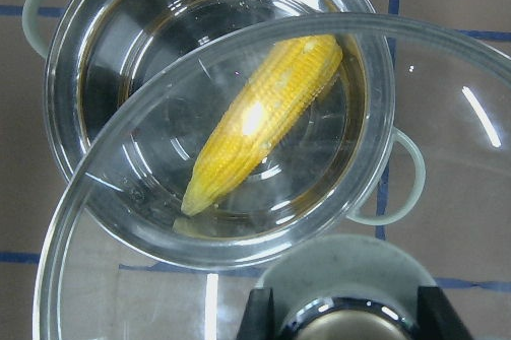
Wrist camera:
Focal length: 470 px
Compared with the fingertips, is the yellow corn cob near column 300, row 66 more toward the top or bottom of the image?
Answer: The yellow corn cob near column 300, row 66 is closer to the top edge than the fingertips.
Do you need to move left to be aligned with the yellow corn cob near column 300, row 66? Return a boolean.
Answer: True
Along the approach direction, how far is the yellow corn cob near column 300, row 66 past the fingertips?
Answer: It's 8.3 in.
